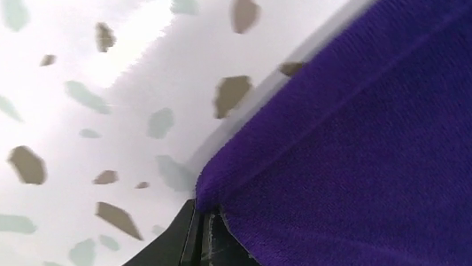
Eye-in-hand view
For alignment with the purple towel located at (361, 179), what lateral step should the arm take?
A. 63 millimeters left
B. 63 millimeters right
B
